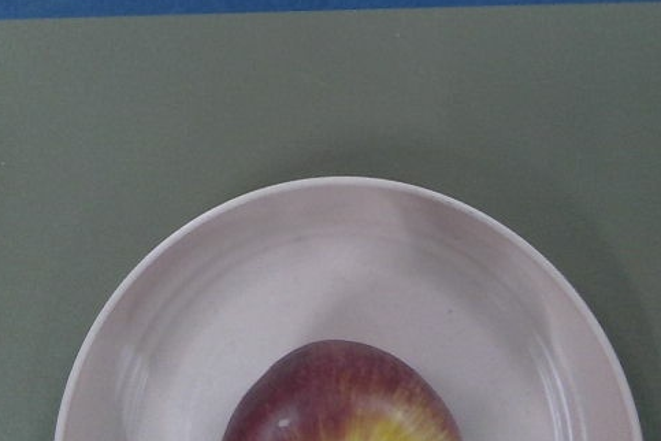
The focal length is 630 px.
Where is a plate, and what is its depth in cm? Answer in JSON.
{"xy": [396, 267], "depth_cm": 24.0}
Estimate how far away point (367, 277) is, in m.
0.241
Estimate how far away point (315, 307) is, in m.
0.241
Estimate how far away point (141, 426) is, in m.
0.236
